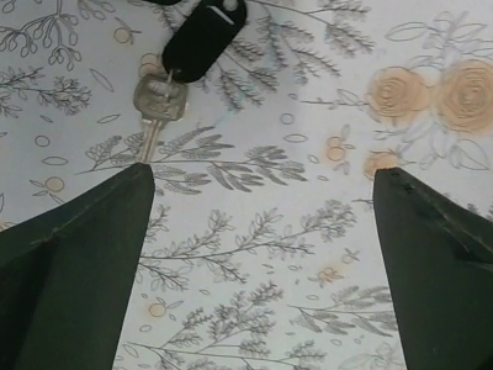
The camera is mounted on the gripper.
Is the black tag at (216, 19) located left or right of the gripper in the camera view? Left.
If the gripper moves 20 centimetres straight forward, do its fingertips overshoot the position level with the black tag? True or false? True.
